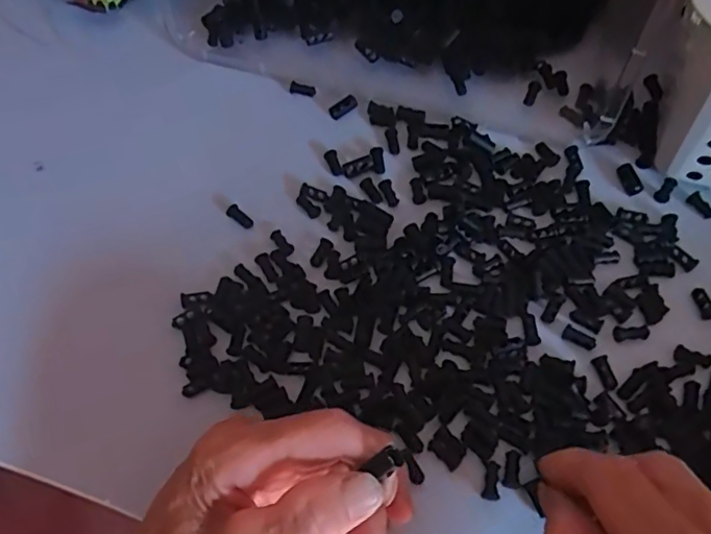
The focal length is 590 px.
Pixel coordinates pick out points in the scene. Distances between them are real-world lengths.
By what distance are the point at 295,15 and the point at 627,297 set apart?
0.280m

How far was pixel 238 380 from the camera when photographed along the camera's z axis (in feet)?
0.976

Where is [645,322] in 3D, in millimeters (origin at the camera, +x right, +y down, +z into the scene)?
(149, 29, 304)

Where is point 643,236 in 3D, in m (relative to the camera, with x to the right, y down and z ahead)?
(0.159, -0.017, 0.327)

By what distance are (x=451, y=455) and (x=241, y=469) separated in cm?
11.0

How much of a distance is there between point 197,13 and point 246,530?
0.337 metres

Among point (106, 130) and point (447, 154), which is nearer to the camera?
point (447, 154)

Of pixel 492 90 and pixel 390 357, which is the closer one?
pixel 390 357

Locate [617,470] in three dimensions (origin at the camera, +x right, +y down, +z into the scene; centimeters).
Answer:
(8.9, 6.9, 20.2)

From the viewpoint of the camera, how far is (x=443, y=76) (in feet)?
1.251

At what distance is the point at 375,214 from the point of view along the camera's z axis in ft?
1.116

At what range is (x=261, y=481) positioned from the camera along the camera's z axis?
213 mm

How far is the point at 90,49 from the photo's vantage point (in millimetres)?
433

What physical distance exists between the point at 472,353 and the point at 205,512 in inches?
5.95

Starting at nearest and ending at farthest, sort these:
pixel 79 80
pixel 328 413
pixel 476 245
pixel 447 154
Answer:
pixel 328 413 < pixel 476 245 < pixel 447 154 < pixel 79 80

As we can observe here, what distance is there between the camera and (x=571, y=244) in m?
0.327

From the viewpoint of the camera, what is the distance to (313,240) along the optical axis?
33.6 cm

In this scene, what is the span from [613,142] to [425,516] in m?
0.246

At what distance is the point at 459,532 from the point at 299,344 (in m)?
0.116

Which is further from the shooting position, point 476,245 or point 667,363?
point 476,245

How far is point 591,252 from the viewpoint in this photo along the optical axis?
1.062 ft

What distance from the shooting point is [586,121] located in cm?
35.7

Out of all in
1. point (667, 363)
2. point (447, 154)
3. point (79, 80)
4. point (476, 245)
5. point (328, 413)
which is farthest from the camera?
point (79, 80)
